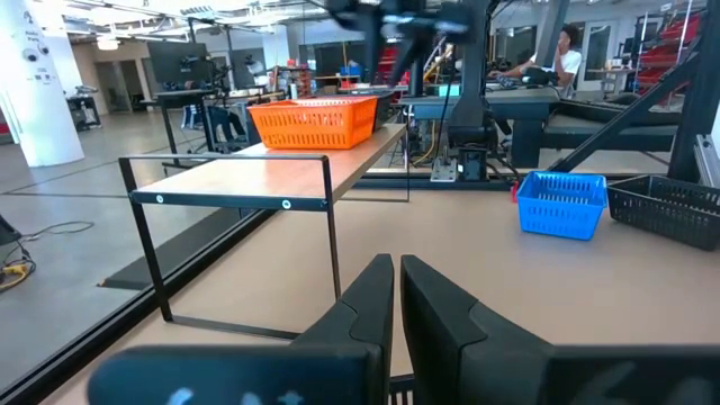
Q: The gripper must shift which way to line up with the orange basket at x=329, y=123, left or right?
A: Left
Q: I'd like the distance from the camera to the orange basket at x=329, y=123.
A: 20.8 inches
